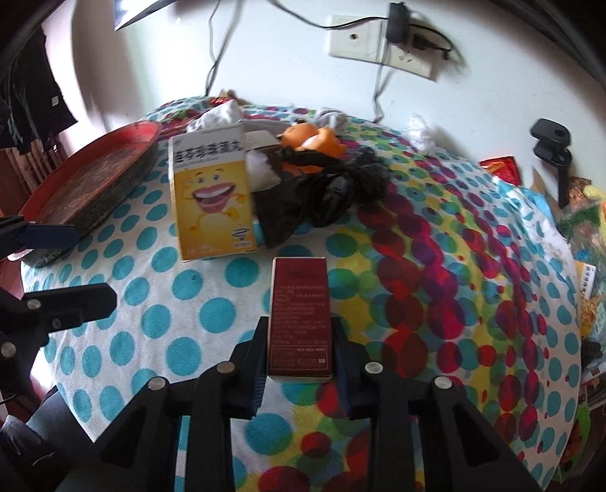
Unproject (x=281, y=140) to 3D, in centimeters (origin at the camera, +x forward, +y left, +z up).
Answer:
(21.7, 1.8, 12.4)

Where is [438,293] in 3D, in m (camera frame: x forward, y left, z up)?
(0.148, -0.103, -0.024)

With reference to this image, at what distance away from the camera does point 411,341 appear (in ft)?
0.42

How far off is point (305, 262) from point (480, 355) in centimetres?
14.0

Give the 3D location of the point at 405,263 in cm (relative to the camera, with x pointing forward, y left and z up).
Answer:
(16.5, -8.1, -0.1)

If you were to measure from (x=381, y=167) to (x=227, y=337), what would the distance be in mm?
180

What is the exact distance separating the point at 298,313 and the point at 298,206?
8.1 centimetres

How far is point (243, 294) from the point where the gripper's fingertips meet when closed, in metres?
0.04

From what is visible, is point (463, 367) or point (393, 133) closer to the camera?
point (463, 367)

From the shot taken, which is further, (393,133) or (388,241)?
(393,133)

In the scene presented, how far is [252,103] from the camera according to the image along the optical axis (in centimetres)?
40.6

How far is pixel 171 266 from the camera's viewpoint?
0.16 meters

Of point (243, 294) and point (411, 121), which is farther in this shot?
point (411, 121)

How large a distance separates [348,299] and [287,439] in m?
0.09

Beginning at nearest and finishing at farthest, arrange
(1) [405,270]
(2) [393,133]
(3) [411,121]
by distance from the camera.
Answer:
(1) [405,270], (3) [411,121], (2) [393,133]

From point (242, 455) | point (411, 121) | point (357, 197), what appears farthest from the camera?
point (411, 121)

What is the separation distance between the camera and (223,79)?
0.38 metres

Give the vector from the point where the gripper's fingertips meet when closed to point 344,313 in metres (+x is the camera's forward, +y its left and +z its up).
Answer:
(0.011, -0.027, 0.004)

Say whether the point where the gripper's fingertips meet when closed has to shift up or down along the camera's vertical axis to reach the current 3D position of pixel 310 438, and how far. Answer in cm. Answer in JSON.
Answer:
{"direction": "down", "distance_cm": 5.5}

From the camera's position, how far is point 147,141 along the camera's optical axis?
305 millimetres

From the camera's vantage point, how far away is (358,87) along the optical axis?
30.7 centimetres

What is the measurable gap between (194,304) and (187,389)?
0.08 meters

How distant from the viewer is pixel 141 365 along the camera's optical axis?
0.11 m

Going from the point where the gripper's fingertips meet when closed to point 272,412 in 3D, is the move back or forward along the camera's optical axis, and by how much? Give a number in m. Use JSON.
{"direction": "back", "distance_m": 0.026}

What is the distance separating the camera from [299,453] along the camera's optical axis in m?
0.09

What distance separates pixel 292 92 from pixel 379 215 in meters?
0.34

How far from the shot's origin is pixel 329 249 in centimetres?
17.0
